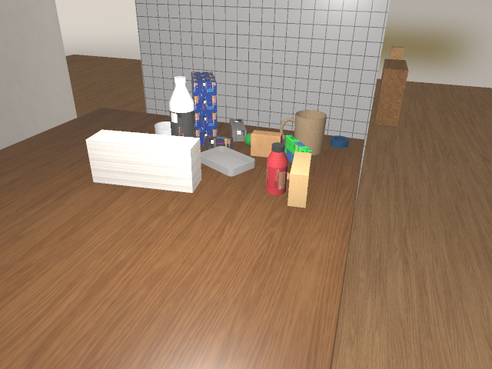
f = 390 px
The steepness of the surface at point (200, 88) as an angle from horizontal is 90°.
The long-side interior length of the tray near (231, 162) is 0.135 meters.
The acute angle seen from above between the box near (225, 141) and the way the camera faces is 86°.
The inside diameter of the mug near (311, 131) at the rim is 0.083 meters.
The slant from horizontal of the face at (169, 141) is 0°.
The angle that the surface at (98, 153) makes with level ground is 90°.
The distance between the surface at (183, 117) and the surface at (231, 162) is 0.177 meters.
